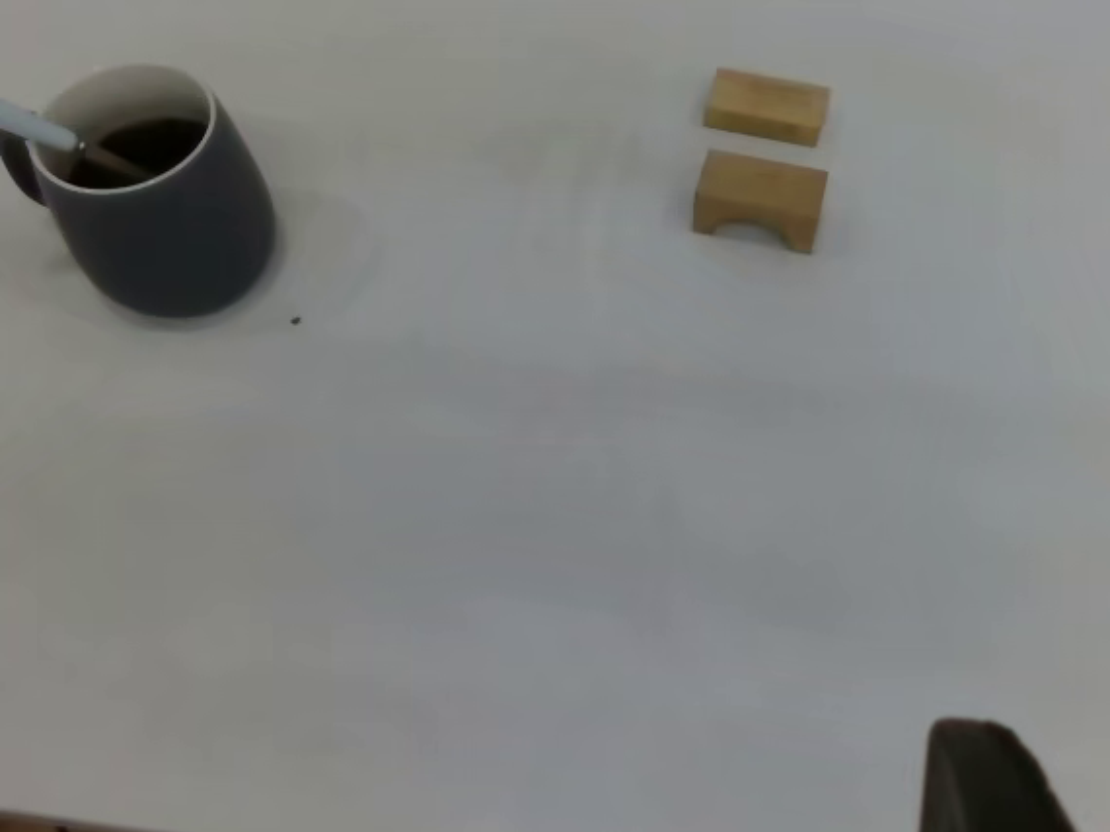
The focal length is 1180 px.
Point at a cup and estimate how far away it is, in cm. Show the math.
Pixel: (166, 223)
Edge pixels: (73, 254), (236, 130)
Size in the image = √((236 - 73)² + (254 - 130)²) = 205 px
Physical size ≈ 9.3 cm
Distance from the camera = focal length · physical size / size in the image = 1180 · 9.3 / 205 = 53.5 cm
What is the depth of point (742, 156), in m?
0.585
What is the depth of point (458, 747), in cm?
47.1
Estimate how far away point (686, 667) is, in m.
0.488
